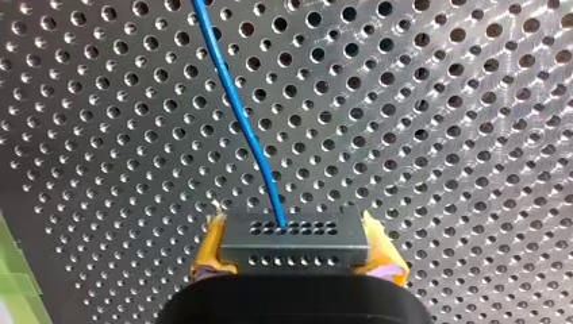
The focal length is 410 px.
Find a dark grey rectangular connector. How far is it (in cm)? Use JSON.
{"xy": [319, 246], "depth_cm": 11.1}
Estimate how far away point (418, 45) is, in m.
0.241
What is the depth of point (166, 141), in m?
0.282
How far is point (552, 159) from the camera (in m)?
0.267
